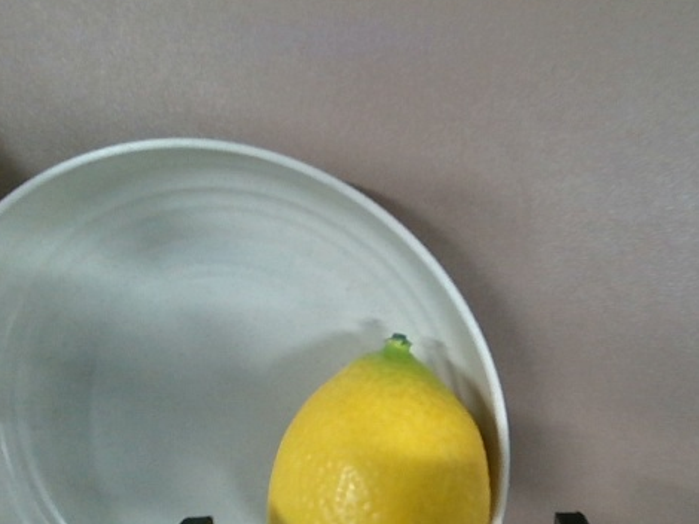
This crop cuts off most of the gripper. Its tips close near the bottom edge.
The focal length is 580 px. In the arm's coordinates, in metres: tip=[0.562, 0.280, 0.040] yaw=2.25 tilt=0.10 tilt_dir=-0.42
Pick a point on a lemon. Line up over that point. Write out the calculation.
Lemon: at (381, 517)
Spot straight below the gripper: (386, 523)
Gap right in the picture ≈ 0.002 m
Gap up in the picture ≈ 0.010 m
Picture right, in the arm's axes = (cos(yaw), sin(yaw)) = (cos(2.25), sin(2.25)) = (-0.628, 0.778)
Picture up, in the arm's axes = (-sin(yaw), cos(yaw)) = (-0.778, -0.628)
Move = gap right · picture right + gap up · picture up = 0.002 · (-0.628, 0.778) + 0.010 · (-0.778, -0.628) = (-0.009, -0.005) m
Target = tip + move = (0.562, 0.280) + (-0.009, -0.005) = (0.553, 0.275) m
Distance to move = √((-0.009)² + (-0.005)²) = 0.010 m
Lined up to begin with (within 0.02 m)? 0.010 < 0.02, so yes
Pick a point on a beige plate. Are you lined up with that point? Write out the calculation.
Beige plate: at (109, 252)
Spot straight below the gripper: (386, 523)
Gap right in the picture ≈ -0.097 m
Gap up in the picture ≈ 0.076 m
Picture right, in the arm's axes = (cos(yaw), sin(yaw)) = (cos(2.25), sin(2.25)) = (-0.628, 0.778)
Picture up, in the arm's axes = (-sin(yaw), cos(yaw)) = (-0.778, -0.628)
Move = gap right · picture right + gap up · picture up = -0.097 · (-0.628, 0.778) + 0.076 · (-0.778, -0.628) = (0.002, -0.123) m
Target = tip + move = (0.562, 0.280) + (0.002, -0.123) = (0.564, 0.157) m
Distance to move = √(0.002² + (-0.123)²) = 0.123 m
Lined up (within 0.02 m)? 0.123 ≥ 0.02, so no
